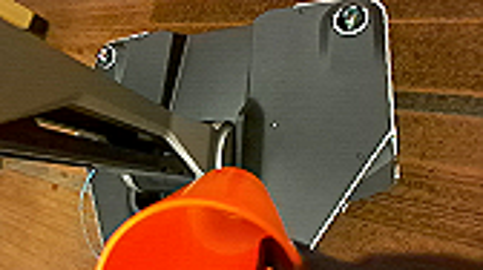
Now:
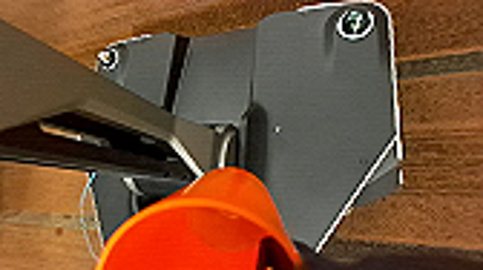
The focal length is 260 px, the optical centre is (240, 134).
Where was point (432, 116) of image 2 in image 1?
[432, 154]
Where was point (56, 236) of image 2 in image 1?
[50, 193]
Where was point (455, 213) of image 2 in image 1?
[432, 254]
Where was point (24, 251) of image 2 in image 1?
[20, 200]
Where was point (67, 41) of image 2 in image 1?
[86, 2]
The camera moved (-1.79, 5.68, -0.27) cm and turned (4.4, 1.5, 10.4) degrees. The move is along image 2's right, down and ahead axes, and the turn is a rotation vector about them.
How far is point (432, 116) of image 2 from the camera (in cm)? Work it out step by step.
In image 1: (432, 154)
Lens distortion: small
Without the rotation = (432, 154) rotated by (-4.4, -1.5, -10.4) degrees = (425, 140)
Shift in y = 140 - 116 = 24 px
Pixels from centre = 140 - 134 = 6 px
Depth = (focal length * move down - pixels from centre * move ahead) / shift = (260 * 5.68 - 6 * (-0.27)) / 24 = (1476.8 - (-1.62)) / 24 = 1478.42 / 24 = 61.6 cm
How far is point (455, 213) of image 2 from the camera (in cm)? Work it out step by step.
In image 1: (432, 254)
Lens distortion: small
Without the rotation = (432, 254) rotated by (-4.4, -1.5, -10.4) degrees = (448, 239)
Shift in y = 239 - 213 = 26 px
Pixels from centre = 239 - 134 = 105 px
Depth = (focal length * move down - pixels from centre * move ahead) / shift = (260 * 5.68 - 105 * (-0.27)) / 26 = (1476.8 - (-28.35)) / 26 = 1505.15 / 26 = 57.9 cm
